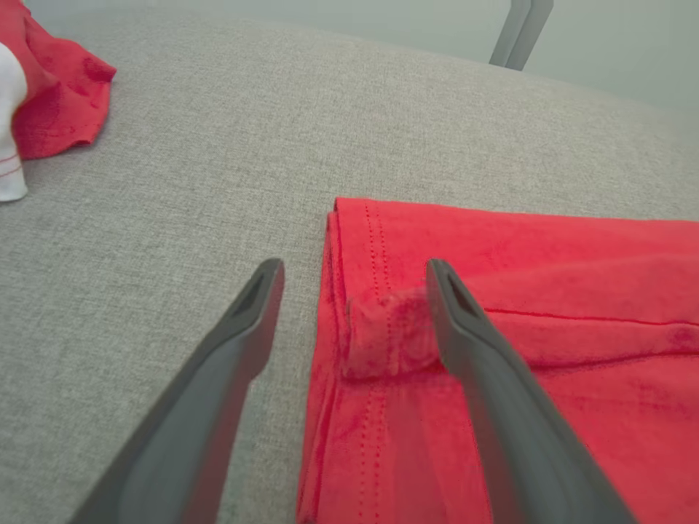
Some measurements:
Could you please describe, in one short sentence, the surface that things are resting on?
They are resting on a flat, grey, finely textured surface.
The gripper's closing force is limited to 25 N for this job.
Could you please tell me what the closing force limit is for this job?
25 N
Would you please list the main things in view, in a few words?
Red cloth, red and white fabric, gripper fingers
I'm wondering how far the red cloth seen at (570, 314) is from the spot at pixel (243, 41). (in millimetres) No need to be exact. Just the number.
313
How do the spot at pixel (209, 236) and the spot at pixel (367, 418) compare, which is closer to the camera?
spot at pixel (367, 418)
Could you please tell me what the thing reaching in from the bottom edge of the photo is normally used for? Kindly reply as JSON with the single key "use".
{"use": "gripping and holding objects"}
